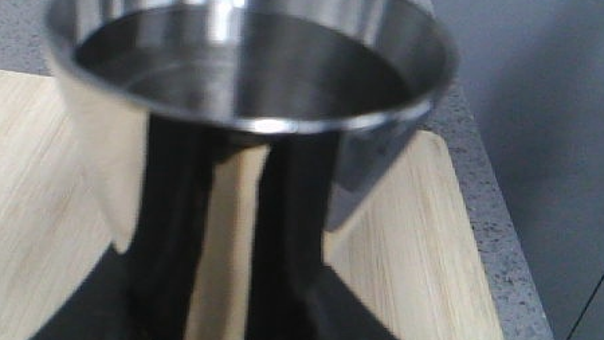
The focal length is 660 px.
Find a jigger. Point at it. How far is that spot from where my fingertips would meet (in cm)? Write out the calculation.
Where the fingertips would meet: pixel (210, 272), depth ≈ 11.6 cm
Jigger: pixel (246, 88), depth ≈ 9.7 cm
Ahead = object depth - fingertip depth = 9.7 - 11.6 = -1.9 cm
Right of the fingertips ≈ 0.5 cm
Down from the fingertips ≈ -3.2 cm
Distance = √(ahead² + right² + down²) = √((-1.9)² + 0.5² + (-3.2)²) = 3.8 cm
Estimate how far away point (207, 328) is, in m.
0.084
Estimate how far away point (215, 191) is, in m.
0.065
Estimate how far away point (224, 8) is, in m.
0.097
